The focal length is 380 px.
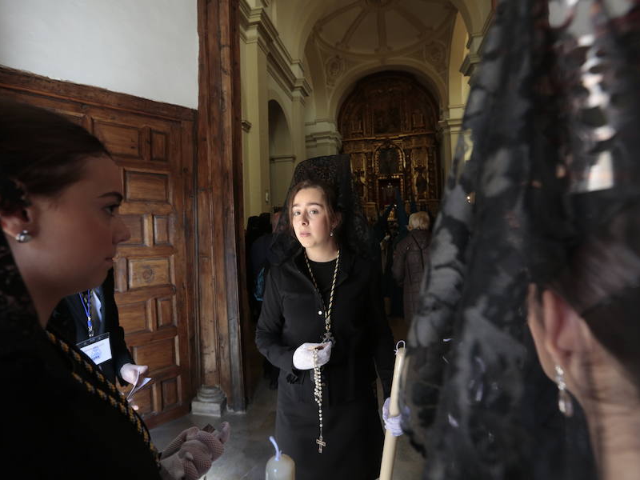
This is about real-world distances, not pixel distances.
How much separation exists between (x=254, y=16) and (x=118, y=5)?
12.3ft

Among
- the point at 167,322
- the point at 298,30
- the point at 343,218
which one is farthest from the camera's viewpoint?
the point at 298,30

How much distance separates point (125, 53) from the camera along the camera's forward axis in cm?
325

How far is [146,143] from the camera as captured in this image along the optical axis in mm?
3320

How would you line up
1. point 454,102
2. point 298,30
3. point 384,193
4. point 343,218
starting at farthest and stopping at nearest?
1. point 384,193
2. point 454,102
3. point 298,30
4. point 343,218

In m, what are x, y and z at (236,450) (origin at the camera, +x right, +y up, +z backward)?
(-0.68, -1.71, -3.10)

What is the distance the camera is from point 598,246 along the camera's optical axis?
40cm

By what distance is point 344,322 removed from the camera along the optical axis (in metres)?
1.83

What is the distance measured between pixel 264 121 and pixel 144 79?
12.4ft

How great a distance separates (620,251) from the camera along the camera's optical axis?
0.38m

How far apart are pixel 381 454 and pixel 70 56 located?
3506 mm

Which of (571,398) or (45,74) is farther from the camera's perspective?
(45,74)

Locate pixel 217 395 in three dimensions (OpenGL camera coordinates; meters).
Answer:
(-0.98, -1.48, -3.64)

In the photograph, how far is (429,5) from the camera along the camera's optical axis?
11961 millimetres

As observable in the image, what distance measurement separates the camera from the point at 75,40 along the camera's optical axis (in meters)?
2.97

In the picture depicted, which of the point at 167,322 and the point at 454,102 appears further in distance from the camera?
the point at 454,102

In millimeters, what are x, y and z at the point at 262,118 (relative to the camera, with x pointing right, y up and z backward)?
(-1042, 2205, -6949)

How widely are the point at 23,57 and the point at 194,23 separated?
59.6 inches

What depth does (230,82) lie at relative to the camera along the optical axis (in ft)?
11.9

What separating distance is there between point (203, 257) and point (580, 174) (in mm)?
3503

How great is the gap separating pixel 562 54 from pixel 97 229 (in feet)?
2.65

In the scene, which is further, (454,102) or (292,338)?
(454,102)

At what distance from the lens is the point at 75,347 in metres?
0.97
